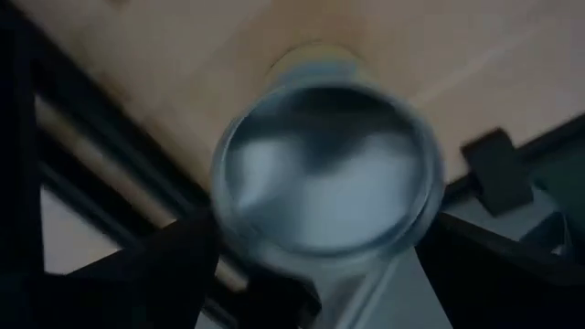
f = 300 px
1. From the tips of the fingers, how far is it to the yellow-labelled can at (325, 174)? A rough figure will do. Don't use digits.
three centimetres
